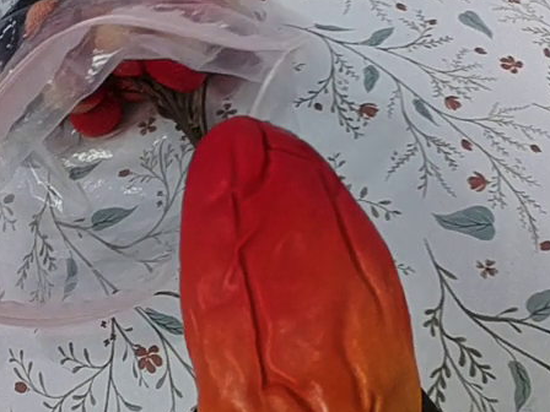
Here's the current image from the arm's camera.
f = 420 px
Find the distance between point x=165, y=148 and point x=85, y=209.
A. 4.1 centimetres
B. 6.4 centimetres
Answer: B. 6.4 centimetres
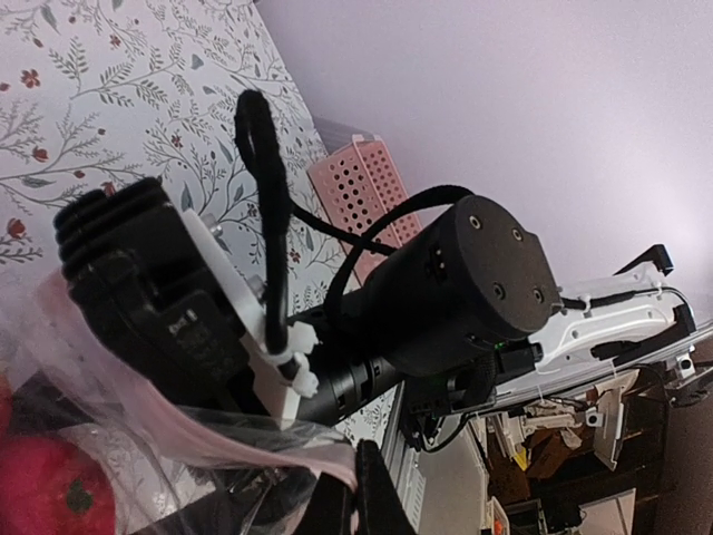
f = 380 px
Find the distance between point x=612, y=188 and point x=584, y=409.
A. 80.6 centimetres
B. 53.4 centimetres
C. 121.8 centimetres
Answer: B. 53.4 centimetres
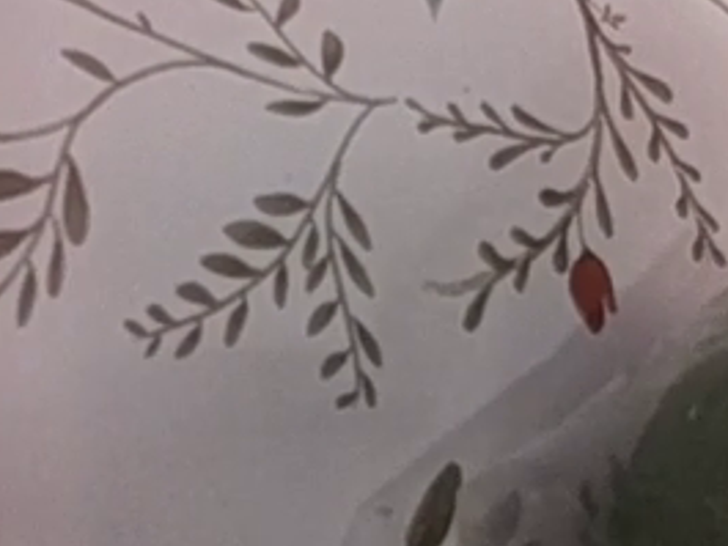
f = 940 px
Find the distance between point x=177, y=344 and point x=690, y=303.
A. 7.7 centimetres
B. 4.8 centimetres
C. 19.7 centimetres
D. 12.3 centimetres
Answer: A. 7.7 centimetres
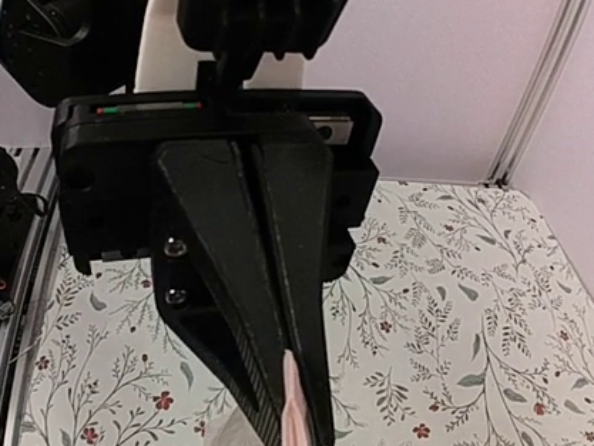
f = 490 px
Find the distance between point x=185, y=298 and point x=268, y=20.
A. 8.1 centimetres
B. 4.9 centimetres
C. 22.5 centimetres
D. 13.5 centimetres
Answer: A. 8.1 centimetres
